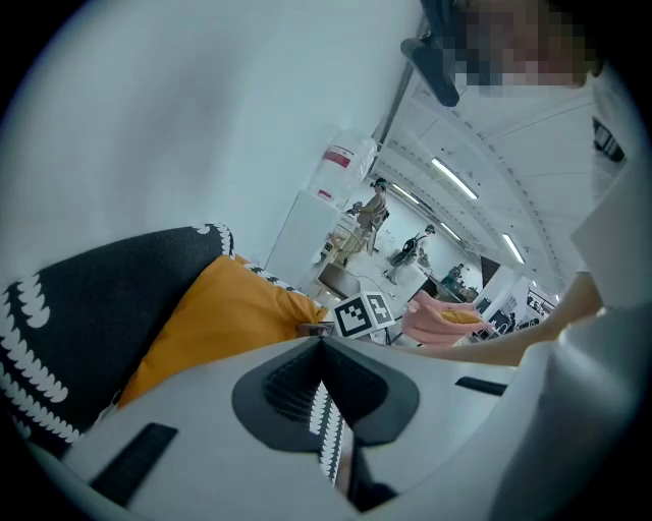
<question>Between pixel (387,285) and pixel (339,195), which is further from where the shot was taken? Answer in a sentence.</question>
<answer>Pixel (387,285) is more distant.</answer>
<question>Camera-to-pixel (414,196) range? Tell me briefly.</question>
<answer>4.49 m, roughly.</answer>
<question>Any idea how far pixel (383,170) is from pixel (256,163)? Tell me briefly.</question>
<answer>Estimated: 5.51 m.</answer>
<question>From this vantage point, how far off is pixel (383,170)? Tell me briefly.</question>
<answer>4.59 m or so.</answer>
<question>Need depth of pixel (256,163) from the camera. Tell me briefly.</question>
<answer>About 0.43 m from the camera.</answer>
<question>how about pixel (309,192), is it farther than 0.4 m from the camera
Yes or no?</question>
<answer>Yes.</answer>
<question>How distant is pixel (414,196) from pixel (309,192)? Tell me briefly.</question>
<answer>approx 5.10 m</answer>
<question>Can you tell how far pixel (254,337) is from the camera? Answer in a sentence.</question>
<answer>Pixel (254,337) sits about 0.28 m away.</answer>
